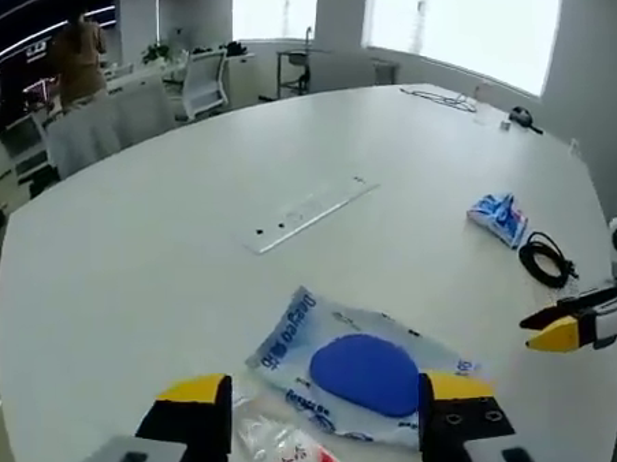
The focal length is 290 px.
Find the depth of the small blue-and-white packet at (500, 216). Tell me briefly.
Approximately 42.4cm.
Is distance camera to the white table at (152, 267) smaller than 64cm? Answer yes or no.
yes
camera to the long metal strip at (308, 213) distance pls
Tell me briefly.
45.1cm or so.
